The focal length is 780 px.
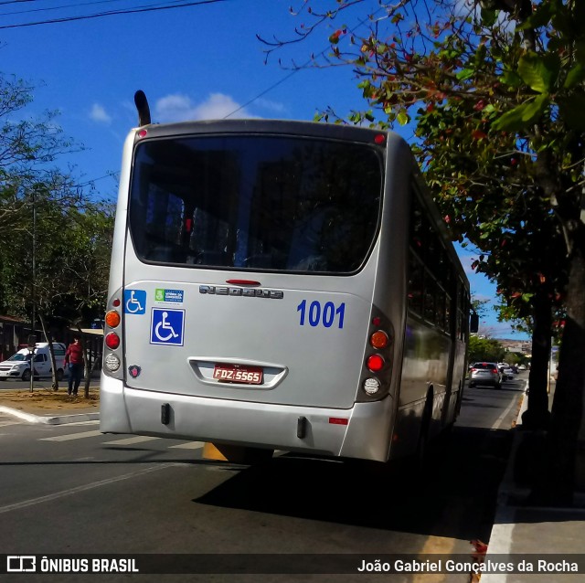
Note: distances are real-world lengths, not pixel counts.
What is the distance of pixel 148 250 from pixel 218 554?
2.66 meters

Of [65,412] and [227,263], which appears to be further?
[65,412]

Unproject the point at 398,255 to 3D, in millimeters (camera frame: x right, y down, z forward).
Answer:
(891, -302, 6535)

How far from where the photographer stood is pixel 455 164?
11766mm

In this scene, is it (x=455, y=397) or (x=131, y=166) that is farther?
(x=455, y=397)

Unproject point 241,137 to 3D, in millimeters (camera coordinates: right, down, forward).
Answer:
(-441, -1338, 6785)

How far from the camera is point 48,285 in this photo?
947 inches

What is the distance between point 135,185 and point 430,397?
4492mm

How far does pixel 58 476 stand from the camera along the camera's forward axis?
8.68m

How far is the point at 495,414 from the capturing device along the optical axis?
82.2ft

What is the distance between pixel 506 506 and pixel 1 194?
46.6 feet

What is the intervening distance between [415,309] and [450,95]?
349 centimetres

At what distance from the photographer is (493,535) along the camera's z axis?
20.7 feet

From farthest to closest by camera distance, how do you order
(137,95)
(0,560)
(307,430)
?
1. (137,95)
2. (307,430)
3. (0,560)

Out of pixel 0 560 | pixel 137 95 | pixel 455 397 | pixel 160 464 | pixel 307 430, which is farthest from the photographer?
pixel 455 397

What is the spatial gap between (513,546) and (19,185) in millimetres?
15197

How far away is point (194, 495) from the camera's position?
305 inches

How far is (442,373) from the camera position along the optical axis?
35.9 ft

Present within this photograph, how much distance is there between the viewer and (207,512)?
702cm

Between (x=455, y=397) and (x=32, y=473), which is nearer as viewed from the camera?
(x=32, y=473)

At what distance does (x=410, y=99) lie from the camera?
10.7 m

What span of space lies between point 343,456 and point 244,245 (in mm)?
1935

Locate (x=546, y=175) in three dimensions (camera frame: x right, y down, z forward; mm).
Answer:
(2803, -1278, 8633)
